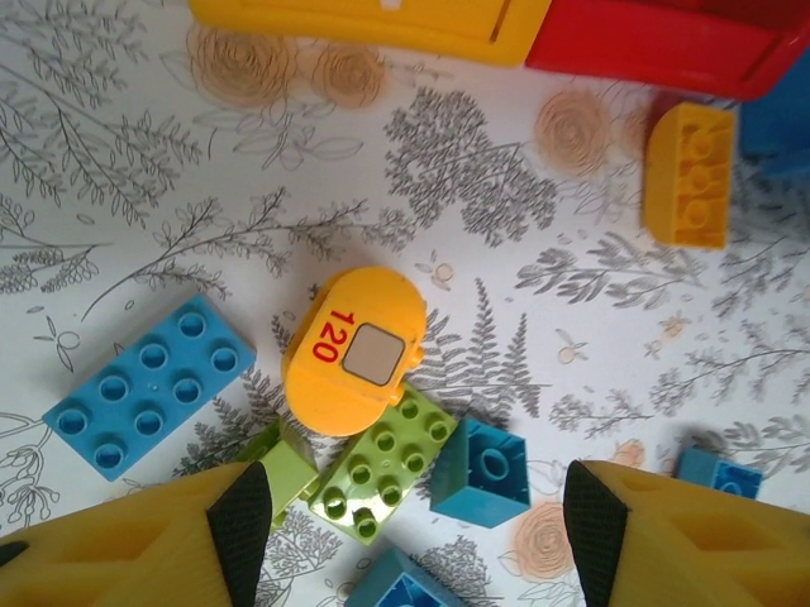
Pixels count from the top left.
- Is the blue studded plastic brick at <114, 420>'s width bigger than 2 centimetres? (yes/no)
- yes
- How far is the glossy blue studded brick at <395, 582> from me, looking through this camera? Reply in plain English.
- The glossy blue studded brick at <395, 582> sits 19.1 centimetres from the camera.
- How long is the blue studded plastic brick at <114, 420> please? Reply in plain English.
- The overall length of the blue studded plastic brick at <114, 420> works out to 6.3 centimetres.
